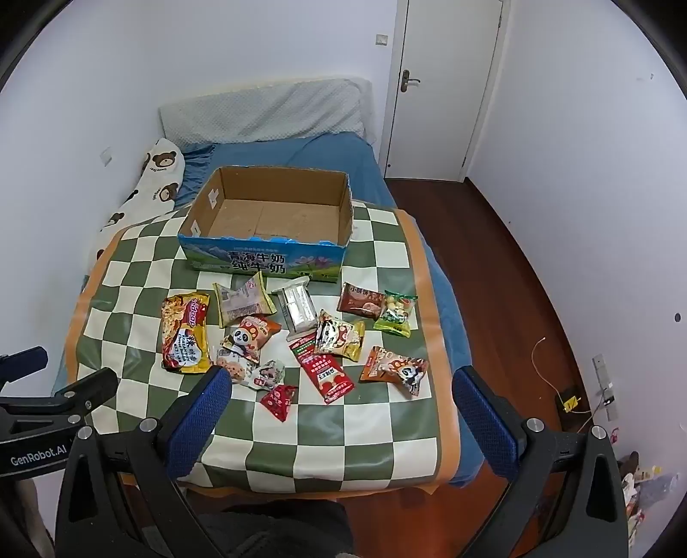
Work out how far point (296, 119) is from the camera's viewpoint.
1603 mm

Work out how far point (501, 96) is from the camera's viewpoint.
1475 mm

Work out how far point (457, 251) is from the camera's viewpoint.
1776 mm

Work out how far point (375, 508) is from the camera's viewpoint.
847 mm

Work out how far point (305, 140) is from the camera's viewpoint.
1647 mm

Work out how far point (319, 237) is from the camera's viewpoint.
618 mm

